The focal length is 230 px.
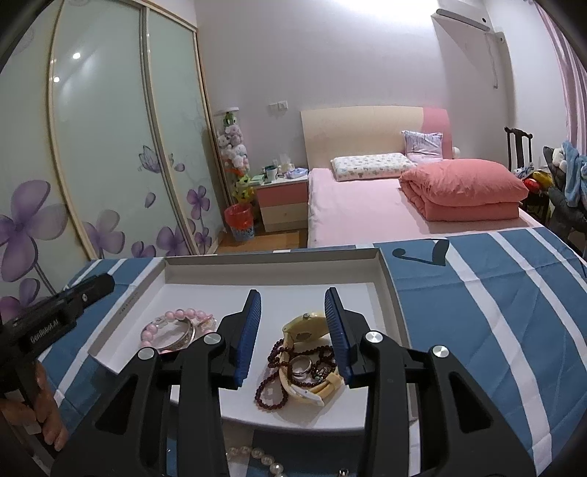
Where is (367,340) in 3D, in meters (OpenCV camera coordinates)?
(0.027, 0.037, 0.073)

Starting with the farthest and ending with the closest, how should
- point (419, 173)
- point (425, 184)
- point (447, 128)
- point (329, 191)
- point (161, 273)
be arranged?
point (447, 128), point (329, 191), point (419, 173), point (425, 184), point (161, 273)

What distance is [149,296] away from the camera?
11.04 inches

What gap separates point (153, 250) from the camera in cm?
119.6

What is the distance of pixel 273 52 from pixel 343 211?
1689 mm

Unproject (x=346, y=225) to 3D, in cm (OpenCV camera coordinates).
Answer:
(25.0, -6.3, 106.3)

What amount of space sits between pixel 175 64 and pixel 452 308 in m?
2.17

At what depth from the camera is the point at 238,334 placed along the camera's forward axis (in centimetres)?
8.1

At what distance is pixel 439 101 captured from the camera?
159.7cm

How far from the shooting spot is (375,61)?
152.3cm

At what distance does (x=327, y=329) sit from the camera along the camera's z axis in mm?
188

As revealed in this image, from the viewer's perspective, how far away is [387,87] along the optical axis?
1635 millimetres

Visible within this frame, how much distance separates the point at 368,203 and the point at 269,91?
4.707 ft

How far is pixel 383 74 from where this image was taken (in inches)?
62.09

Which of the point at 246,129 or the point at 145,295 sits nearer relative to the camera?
the point at 145,295

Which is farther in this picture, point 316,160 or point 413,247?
point 316,160

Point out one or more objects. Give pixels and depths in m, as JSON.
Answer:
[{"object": "cream watch", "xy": [306, 327], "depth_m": 0.185}]

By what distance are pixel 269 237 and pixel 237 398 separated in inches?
73.18
